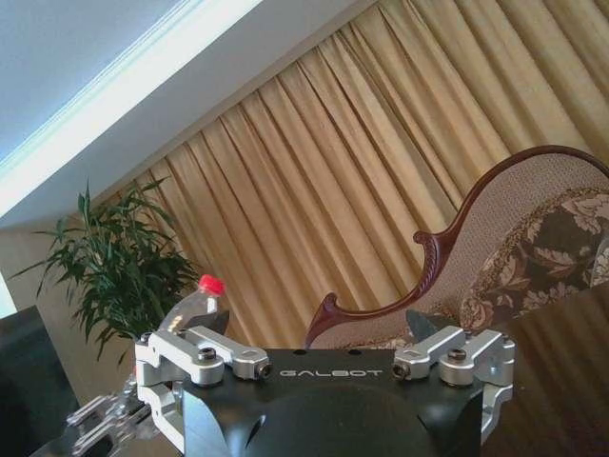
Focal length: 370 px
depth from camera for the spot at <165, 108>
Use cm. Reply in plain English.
In camera coordinates, the spot at <165, 108> has a depth of 213.6 centimeters.
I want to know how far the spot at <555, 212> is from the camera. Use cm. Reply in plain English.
The distance from the camera to the spot at <555, 212> is 135.9 centimeters.
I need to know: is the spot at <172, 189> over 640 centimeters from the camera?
no
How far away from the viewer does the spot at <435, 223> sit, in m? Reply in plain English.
The distance between the lens and the spot at <435, 223> is 2.188 meters.
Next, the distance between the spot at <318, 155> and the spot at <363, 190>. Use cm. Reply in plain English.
The estimated distance from the spot at <363, 190> to the spot at <318, 155> is 37.7 centimeters.
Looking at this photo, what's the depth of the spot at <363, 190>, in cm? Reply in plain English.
In camera coordinates, the spot at <363, 190> has a depth of 235.4 centimeters.
